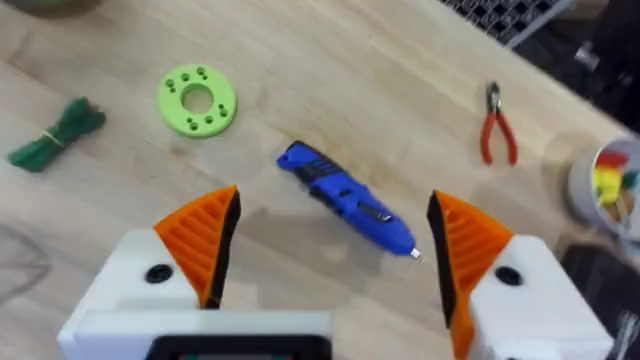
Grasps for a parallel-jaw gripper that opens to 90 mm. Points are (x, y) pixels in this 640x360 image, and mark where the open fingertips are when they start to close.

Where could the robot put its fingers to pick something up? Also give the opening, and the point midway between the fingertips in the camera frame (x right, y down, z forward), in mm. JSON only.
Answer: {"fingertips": [[48, 124], [76, 151]], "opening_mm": 41, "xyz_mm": [-290, -40, 404]}

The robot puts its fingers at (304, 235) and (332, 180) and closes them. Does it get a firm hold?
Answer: No

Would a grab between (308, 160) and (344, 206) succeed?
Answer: No

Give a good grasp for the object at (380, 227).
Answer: [[331, 221], [363, 178]]

